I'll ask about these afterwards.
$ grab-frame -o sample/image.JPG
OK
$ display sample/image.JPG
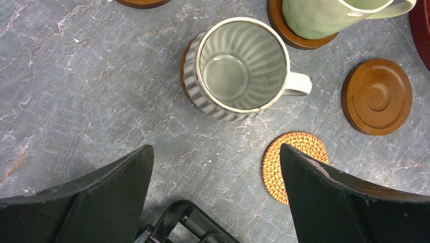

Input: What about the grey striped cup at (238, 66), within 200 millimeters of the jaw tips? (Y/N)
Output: Y.
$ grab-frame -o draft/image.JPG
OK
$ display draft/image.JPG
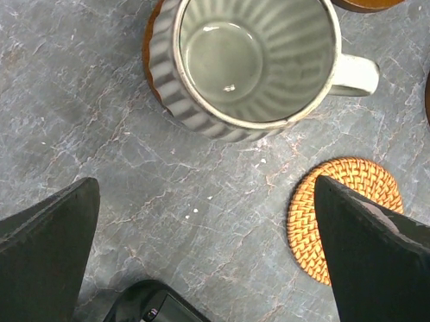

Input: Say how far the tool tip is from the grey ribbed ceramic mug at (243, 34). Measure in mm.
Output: The fingertips are 141 millimeters from the grey ribbed ceramic mug at (243, 34).
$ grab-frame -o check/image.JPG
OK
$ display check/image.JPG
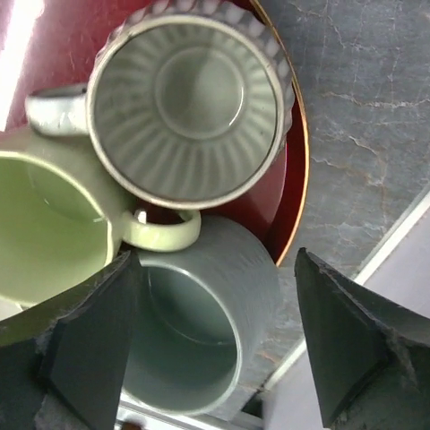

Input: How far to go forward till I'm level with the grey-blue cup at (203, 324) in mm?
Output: About 31 millimeters along the axis.
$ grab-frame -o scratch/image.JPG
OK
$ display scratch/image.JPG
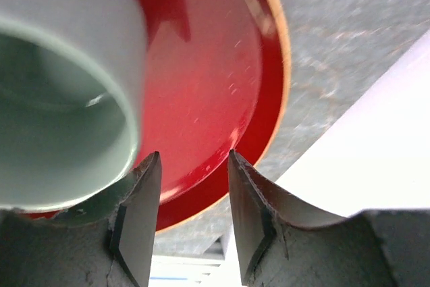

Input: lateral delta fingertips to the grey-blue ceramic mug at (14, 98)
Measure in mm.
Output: 108 millimeters to the left, more or less.
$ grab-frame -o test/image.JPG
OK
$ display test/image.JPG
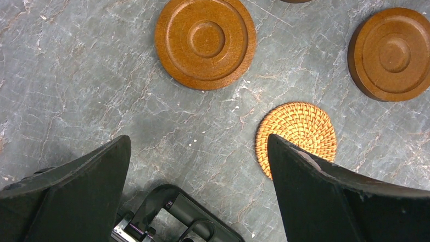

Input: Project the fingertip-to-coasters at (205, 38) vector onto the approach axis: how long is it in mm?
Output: The coasters at (205, 38): 144 millimeters.
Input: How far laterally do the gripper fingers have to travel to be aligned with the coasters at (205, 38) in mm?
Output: About 9 millimeters to the right.
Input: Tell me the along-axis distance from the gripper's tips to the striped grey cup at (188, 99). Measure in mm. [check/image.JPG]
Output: The striped grey cup at (188, 99): 109 millimeters.
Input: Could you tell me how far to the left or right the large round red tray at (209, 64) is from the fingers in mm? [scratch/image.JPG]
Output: Maybe 10 millimeters to the right.
